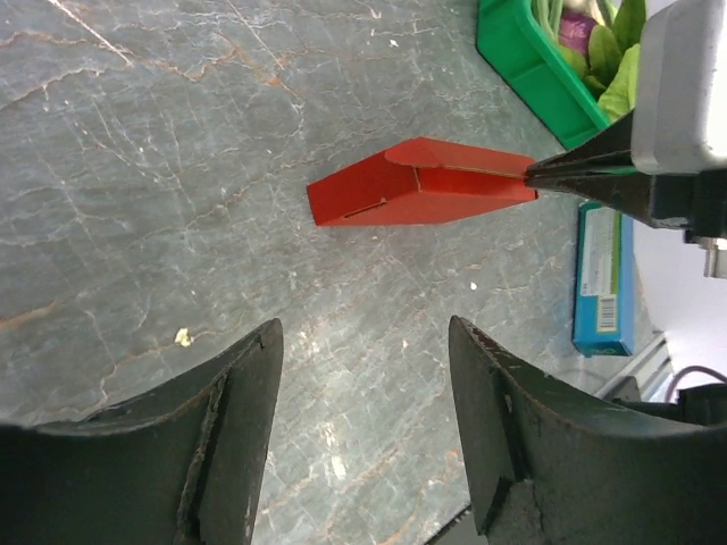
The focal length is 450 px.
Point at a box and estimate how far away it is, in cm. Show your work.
Position in the image: (604, 278)
Endpoints: (577, 279), (634, 279)
Span in pixels = 634 − 577 = 57 px
True span ≈ 6.0 cm
Distance from the camera = focal length × true span / span in pixels = 450 × 6.0 / 57 = 47.4 cm
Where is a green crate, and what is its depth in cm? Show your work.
Position in the image: (514, 44)
Endpoints: (510, 85), (558, 54)
Span in pixels = √((558 − 510)² + (85 − 54)²) = 57 px
True span ≈ 5.8 cm
Distance from the camera = focal length × true span / span in pixels = 450 × 5.8 / 57 = 45.8 cm
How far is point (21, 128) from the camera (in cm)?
17.1
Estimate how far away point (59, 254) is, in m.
0.173
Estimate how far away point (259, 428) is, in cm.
11.7
